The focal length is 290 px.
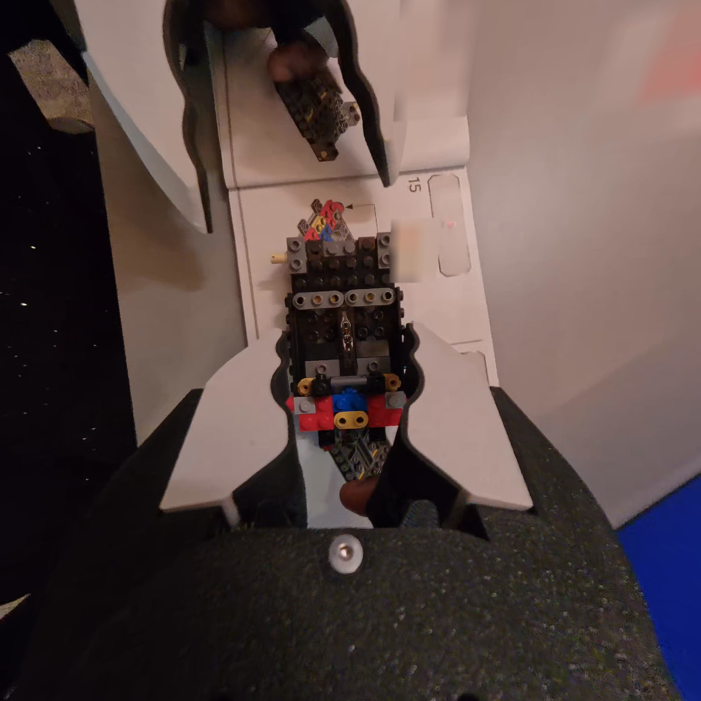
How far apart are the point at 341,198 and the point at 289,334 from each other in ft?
0.256

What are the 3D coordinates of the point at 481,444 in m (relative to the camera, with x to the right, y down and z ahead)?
(0.032, 0.023, 0.073)

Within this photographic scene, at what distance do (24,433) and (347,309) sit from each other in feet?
0.603

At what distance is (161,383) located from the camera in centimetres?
15.2

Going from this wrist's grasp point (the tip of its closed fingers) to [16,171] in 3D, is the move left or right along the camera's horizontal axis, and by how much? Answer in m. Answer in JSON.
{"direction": "left", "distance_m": 0.176}

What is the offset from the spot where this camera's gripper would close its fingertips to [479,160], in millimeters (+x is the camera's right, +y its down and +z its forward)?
(72, -95, 18)

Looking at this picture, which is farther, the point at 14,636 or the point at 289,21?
the point at 14,636

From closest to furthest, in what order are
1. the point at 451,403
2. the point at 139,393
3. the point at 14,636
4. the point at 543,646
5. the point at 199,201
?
the point at 543,646, the point at 451,403, the point at 199,201, the point at 139,393, the point at 14,636

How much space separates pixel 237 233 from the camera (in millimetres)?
153

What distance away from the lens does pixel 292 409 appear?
13.7 centimetres

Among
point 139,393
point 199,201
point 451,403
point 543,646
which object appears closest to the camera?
point 543,646

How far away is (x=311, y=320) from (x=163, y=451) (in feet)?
0.276

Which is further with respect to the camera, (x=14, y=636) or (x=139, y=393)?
(x=14, y=636)

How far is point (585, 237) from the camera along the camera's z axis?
163mm

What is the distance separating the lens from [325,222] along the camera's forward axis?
0.155m

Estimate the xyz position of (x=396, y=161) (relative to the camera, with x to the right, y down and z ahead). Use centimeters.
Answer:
(2.0, -8.2, 12.8)

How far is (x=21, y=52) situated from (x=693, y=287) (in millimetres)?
1512

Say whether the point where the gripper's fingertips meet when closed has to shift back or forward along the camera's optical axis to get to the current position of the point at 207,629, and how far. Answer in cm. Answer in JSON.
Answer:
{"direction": "back", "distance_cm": 10.2}

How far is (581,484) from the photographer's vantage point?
0.064m

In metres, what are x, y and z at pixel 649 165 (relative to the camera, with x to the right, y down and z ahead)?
(0.169, -0.104, 0.166)

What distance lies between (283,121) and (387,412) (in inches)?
6.23

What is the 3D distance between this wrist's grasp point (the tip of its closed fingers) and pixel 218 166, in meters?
0.112

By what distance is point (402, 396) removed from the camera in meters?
0.135

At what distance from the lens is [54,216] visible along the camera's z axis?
157 millimetres

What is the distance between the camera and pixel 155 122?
0.096 meters

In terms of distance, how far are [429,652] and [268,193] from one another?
0.176 metres

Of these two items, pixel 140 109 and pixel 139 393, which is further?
pixel 139 393
